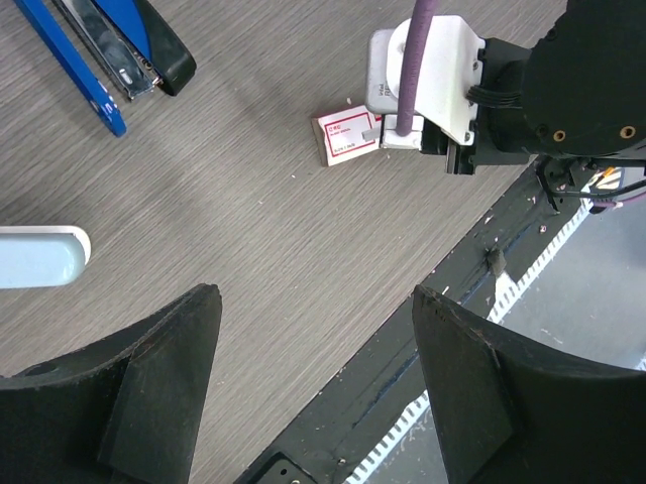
Horizontal alignment with the red-and-white box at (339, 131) requires moving which way, left or right?
Answer: From what I can see, right.
Would the red-and-white box remain out ahead of the end effector after it moves 10 centimeters forward?
Answer: yes
